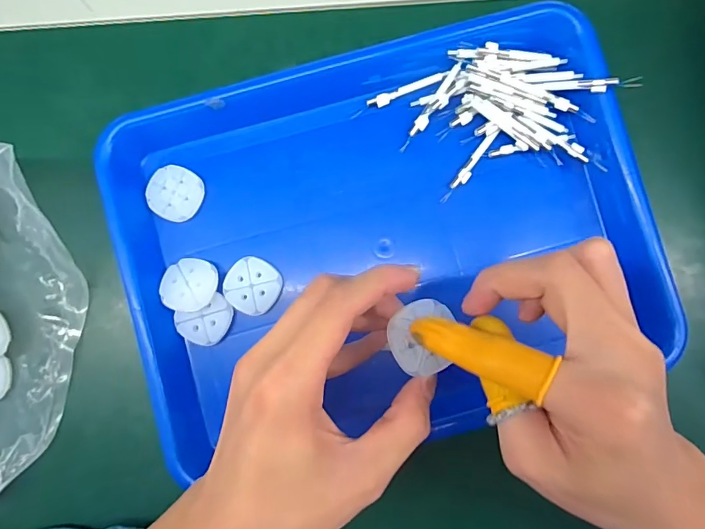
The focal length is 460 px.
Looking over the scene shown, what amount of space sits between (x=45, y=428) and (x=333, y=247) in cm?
22.6

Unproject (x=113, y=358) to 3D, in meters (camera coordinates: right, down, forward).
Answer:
(-0.163, 0.064, 0.314)

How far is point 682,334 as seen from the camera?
280mm

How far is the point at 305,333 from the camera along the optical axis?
0.632ft

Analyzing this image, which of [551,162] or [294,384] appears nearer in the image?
[294,384]

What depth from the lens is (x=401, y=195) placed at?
1.018ft

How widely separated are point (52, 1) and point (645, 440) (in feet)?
1.44

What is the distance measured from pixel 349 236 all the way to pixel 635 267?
0.18m

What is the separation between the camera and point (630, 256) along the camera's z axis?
11.48 inches

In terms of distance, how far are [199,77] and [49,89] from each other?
0.10 m

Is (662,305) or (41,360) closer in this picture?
(662,305)

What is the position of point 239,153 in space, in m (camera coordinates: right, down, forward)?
(-0.077, -0.076, 0.317)

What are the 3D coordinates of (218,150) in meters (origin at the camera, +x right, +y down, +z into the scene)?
(-0.091, -0.077, 0.317)

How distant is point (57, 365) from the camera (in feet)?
1.01

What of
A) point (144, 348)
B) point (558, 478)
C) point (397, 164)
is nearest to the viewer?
point (558, 478)

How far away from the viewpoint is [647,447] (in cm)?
16.7

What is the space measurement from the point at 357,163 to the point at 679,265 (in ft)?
0.77

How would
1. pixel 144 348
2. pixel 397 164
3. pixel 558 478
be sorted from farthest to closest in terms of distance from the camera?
pixel 397 164 → pixel 144 348 → pixel 558 478

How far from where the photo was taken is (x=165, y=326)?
11.59 inches

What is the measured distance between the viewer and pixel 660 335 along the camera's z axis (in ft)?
0.93

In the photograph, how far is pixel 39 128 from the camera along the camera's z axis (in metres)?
0.32

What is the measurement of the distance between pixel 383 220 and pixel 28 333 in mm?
254

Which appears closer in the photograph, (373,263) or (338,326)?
(338,326)
